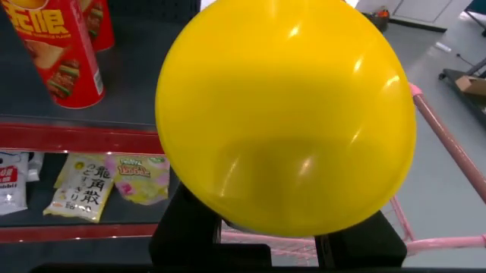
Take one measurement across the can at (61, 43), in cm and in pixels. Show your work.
Actual span ~ 6.8 cm
Edge pixels: (32, 59), (87, 31)
Apparent span = sqrt((87 - 32)**2 + (59 - 31)**2) = 62 px
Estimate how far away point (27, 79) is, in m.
0.354
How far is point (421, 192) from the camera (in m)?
1.681
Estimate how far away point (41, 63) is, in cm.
28.0
